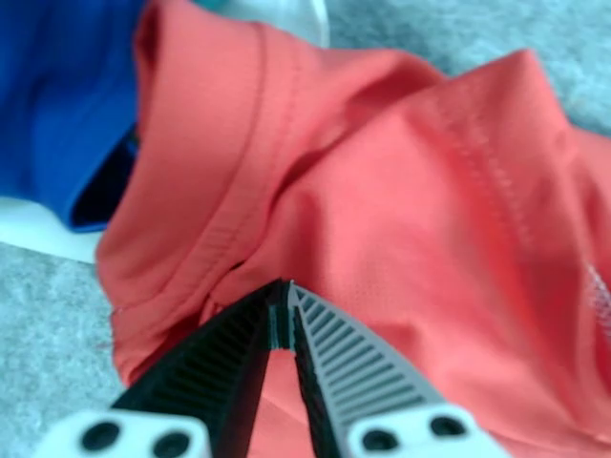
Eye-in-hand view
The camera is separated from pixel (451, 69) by 5.0 inches.
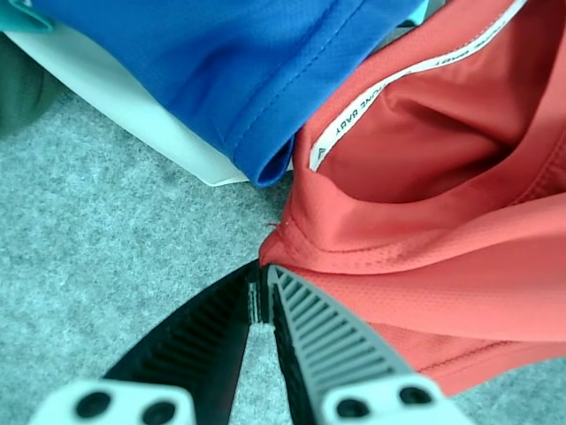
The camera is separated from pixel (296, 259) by 5.3 inches.
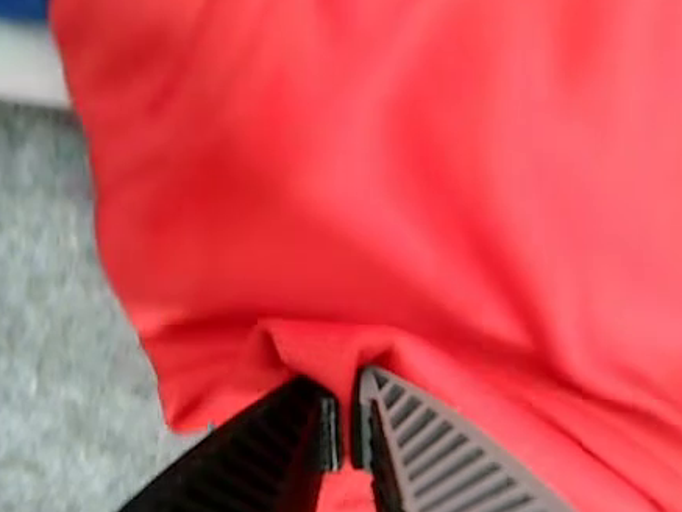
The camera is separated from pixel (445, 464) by 3.7 inches.
